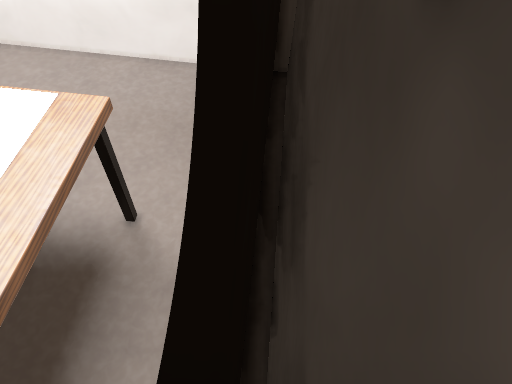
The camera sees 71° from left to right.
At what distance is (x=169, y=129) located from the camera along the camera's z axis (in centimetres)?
236.1

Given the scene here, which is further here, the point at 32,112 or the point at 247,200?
the point at 32,112

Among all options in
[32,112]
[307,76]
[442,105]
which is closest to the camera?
[442,105]

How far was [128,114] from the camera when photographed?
2.428 m

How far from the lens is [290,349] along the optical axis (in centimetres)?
83.5

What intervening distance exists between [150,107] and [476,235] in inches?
99.50

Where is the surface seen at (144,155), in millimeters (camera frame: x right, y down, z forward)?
(-683, -224, 2211)

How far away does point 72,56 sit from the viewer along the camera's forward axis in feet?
9.179

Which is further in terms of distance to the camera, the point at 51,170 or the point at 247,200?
the point at 51,170

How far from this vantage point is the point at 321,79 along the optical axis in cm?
79.2

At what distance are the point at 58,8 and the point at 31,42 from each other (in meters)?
0.440

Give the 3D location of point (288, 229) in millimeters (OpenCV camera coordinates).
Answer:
(110, 127, 1225)

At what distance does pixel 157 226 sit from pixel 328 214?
4.938 ft

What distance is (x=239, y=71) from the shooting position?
4.2 cm

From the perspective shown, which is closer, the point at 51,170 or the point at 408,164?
the point at 408,164

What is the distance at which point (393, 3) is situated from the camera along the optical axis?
342mm

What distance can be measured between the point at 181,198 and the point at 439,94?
1.880 metres

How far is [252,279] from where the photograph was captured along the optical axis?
175.6 centimetres

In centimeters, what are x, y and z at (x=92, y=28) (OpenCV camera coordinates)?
(-121.5, -121.5, 268.0)

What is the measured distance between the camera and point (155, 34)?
8.765ft

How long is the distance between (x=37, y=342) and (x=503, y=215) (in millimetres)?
1831

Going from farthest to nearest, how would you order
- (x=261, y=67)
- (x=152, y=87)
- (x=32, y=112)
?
(x=152, y=87)
(x=32, y=112)
(x=261, y=67)

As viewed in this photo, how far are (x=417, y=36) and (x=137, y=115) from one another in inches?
93.47
